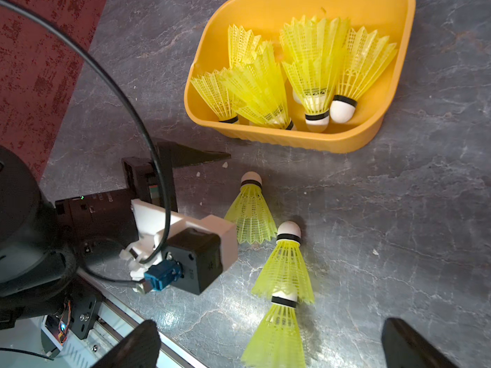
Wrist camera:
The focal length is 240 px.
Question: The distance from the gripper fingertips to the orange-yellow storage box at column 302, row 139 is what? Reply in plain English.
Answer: The orange-yellow storage box at column 302, row 139 lies roughly 17.0 centimetres from the fingertips.

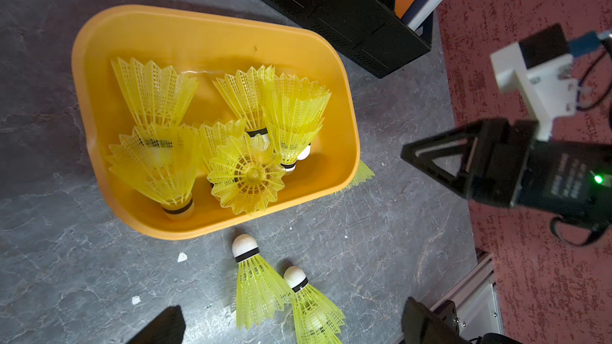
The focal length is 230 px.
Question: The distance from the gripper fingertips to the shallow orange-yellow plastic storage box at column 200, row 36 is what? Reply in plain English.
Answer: The shallow orange-yellow plastic storage box at column 200, row 36 lies roughly 22.2 centimetres from the fingertips.

